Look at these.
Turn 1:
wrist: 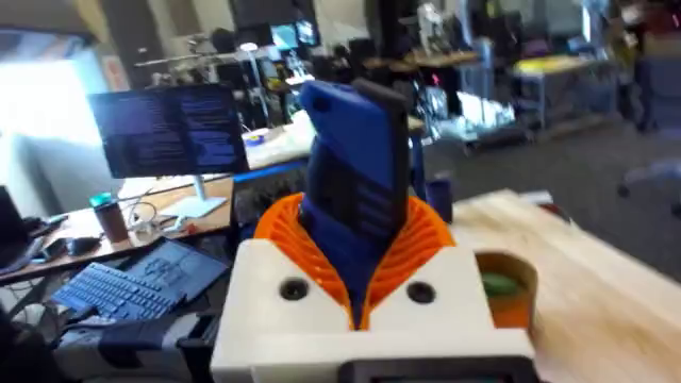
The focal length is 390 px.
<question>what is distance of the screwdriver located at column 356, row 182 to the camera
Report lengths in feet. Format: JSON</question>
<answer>{"value_ft": 0.5}</answer>
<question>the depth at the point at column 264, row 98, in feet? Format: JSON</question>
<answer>{"value_ft": 16.2}</answer>
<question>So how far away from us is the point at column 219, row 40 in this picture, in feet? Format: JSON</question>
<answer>{"value_ft": 16.3}</answer>
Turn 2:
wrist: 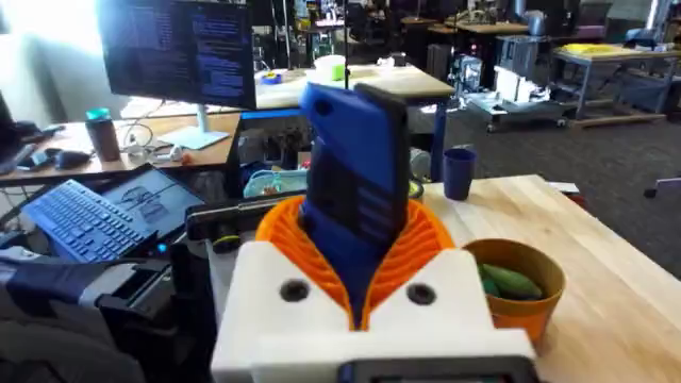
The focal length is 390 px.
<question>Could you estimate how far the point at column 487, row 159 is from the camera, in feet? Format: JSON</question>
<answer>{"value_ft": 10.6}</answer>
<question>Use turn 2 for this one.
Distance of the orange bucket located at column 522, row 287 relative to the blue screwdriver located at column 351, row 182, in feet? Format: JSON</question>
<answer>{"value_ft": 1.5}</answer>
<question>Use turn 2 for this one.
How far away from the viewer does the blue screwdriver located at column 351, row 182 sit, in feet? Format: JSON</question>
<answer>{"value_ft": 0.5}</answer>
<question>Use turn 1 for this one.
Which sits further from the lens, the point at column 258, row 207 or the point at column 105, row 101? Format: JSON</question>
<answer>{"value": "point at column 258, row 207"}</answer>
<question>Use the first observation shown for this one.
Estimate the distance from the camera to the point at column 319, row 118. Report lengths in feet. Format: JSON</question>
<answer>{"value_ft": 0.5}</answer>
